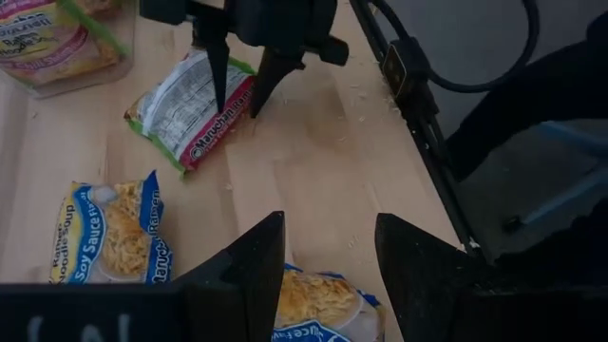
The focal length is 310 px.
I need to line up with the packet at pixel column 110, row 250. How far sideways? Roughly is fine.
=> left by 18 centimetres
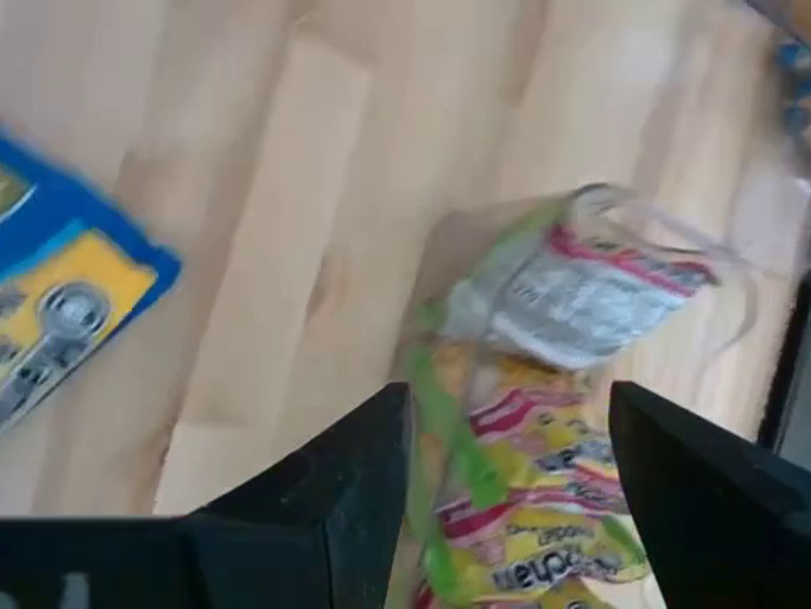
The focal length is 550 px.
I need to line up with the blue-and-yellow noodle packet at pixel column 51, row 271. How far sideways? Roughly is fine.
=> left by 17 centimetres
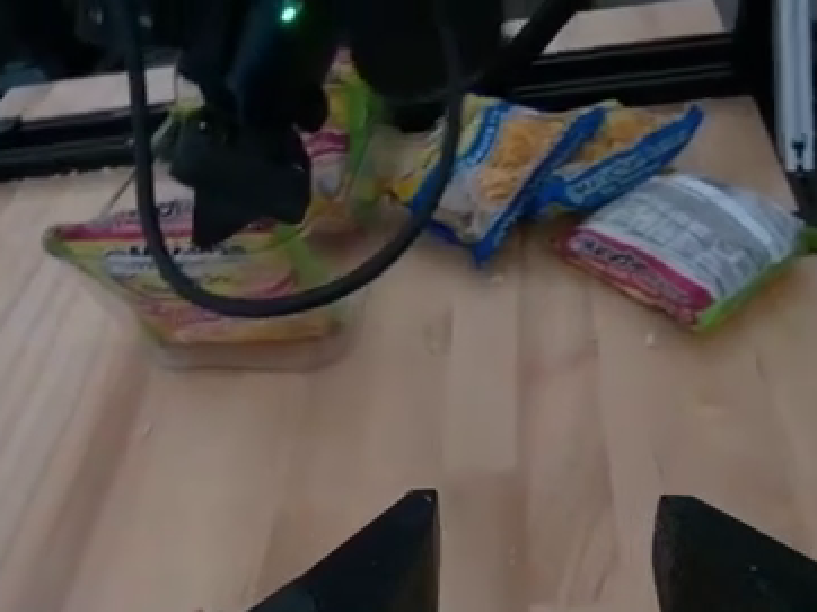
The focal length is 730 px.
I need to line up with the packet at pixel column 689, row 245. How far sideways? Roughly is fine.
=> right by 11 centimetres
